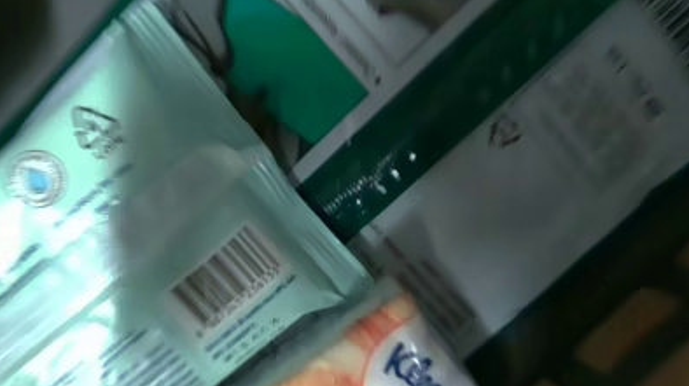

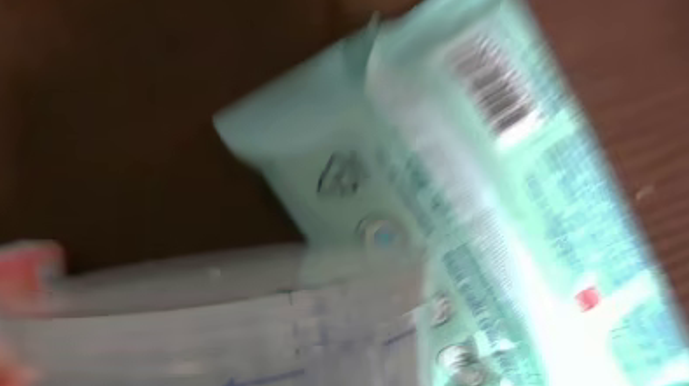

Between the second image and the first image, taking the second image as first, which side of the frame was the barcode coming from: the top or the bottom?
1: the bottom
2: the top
2: the top
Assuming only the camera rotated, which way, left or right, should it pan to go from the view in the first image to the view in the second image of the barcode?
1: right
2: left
2: left
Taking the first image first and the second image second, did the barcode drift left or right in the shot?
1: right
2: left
1: right
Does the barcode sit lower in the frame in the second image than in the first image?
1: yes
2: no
2: no
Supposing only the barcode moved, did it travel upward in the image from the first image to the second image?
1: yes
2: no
1: yes
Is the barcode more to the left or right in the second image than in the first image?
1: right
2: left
1: right
